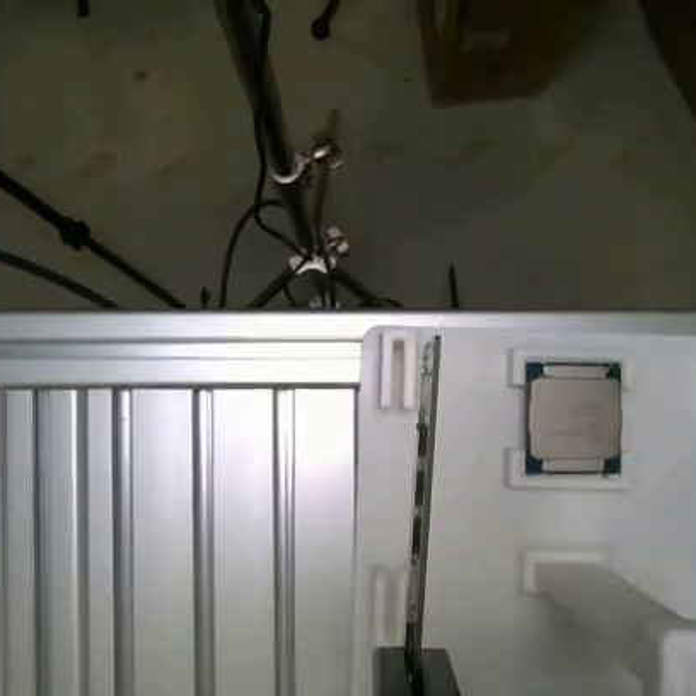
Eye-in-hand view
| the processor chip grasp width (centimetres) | 4.4 |
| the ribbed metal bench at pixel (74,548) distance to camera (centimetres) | 32.4 |
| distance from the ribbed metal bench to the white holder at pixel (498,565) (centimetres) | 20.4 |
